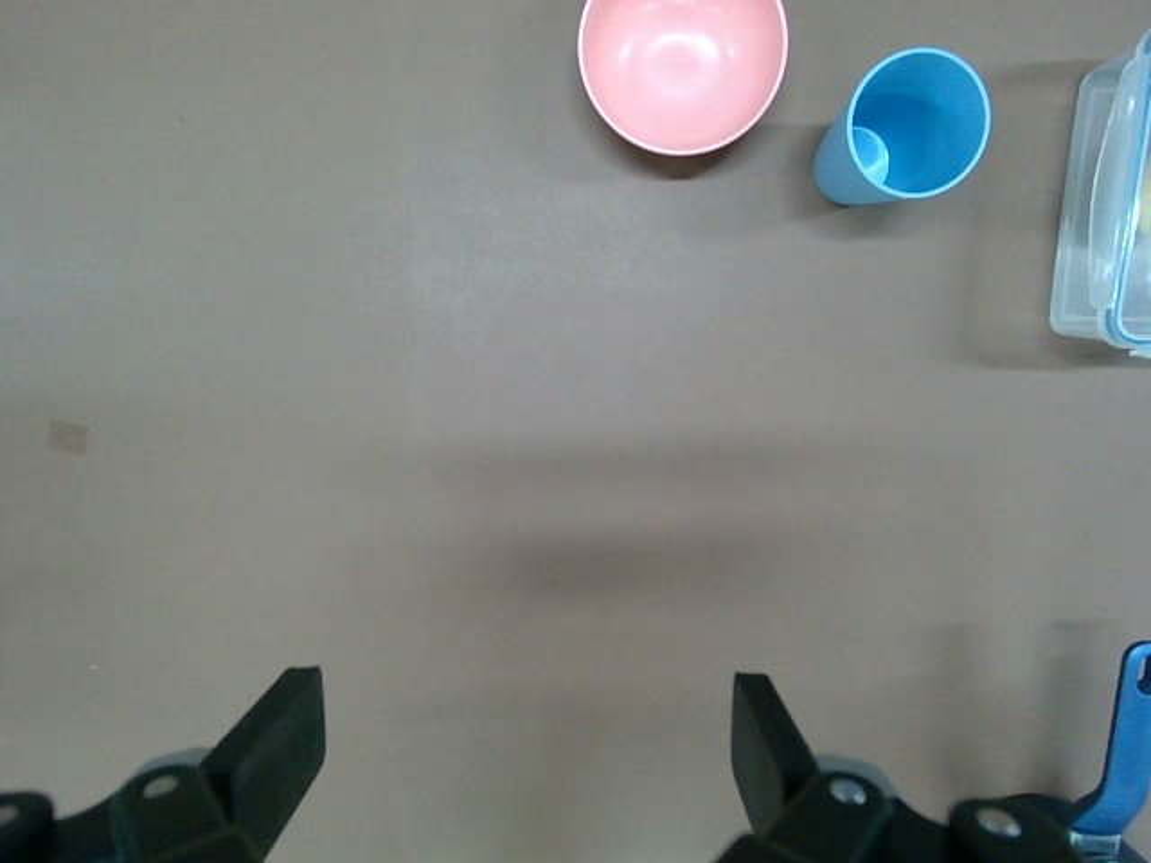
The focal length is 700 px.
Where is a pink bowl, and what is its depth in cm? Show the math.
Location: (680, 72)
Opposite edges: (583, 78), (781, 78)
Apparent size = 781 - 583 = 198 px
Physical size: about 13.1 cm
Distance = focal length * physical size / apparent size = 700 * 13.1 / 198 = 46.3 cm
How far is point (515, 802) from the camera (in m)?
0.590
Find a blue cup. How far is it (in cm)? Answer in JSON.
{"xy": [909, 135], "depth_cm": 47.0}
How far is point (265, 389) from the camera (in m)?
0.538
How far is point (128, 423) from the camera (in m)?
0.544
